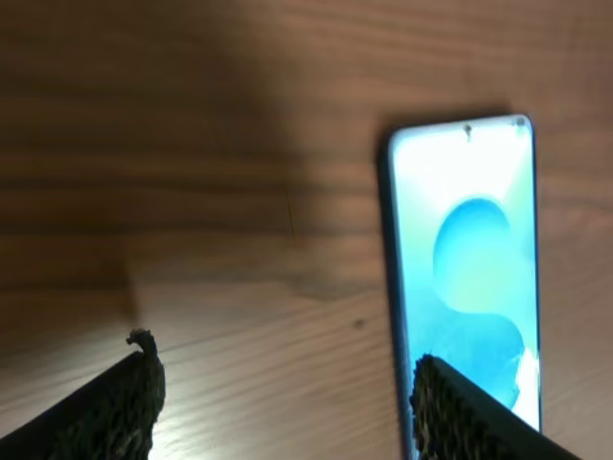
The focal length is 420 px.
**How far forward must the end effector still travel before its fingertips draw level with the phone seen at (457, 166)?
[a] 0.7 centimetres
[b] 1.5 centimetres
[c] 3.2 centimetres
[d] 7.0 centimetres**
[d]

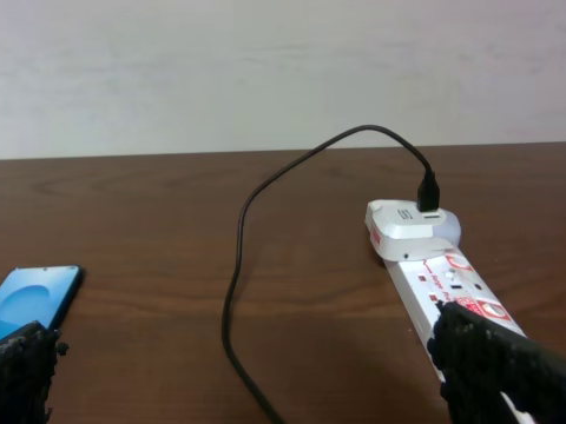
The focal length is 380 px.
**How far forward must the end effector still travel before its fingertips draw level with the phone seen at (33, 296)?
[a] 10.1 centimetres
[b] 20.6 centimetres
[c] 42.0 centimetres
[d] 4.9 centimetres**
[b]

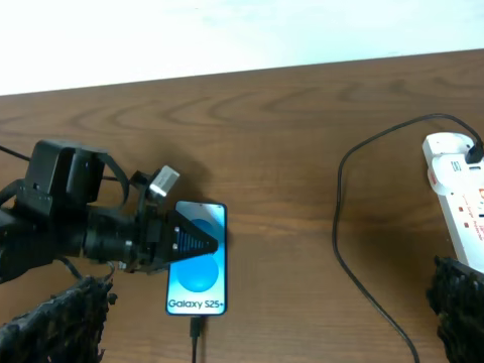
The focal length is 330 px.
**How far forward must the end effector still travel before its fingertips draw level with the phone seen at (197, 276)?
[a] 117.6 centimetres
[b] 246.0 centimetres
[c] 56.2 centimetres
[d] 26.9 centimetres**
[d]

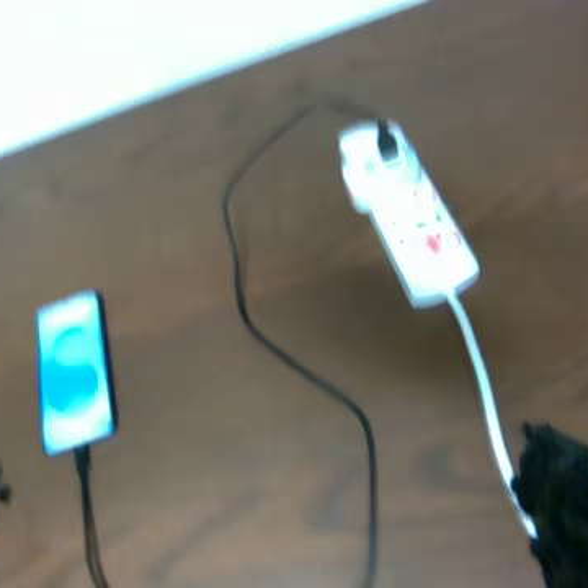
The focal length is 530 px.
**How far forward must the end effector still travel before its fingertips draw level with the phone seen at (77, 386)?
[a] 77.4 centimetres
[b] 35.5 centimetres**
[b]

